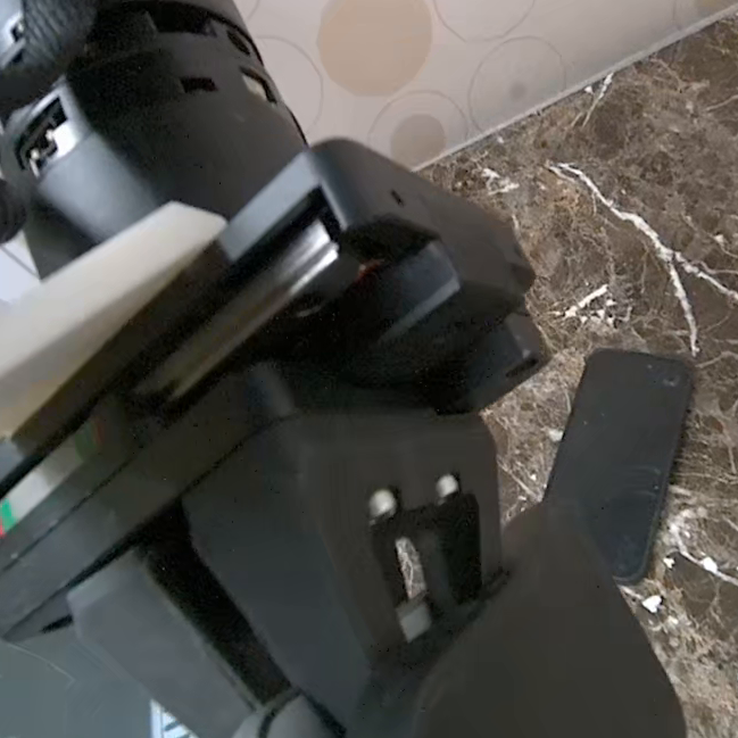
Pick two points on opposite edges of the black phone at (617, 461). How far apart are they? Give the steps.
Physical span: about 7.4 cm
Edges: (559, 447), (671, 475)
Span in pixels = sqrt((671 - 559)^2 + (475 - 447)^2) = 115 px
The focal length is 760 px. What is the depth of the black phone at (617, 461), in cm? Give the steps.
Depth = focal length * physical span / span in pixels = 760 * 7.4 / 115 = 48.9 cm
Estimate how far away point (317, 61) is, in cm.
68.7
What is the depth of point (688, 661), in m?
0.419
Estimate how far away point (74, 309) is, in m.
0.090
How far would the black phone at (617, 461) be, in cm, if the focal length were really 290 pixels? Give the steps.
Depth = focal length * physical span / span in pixels = 290 * 7.4 / 115 = 18.7 cm
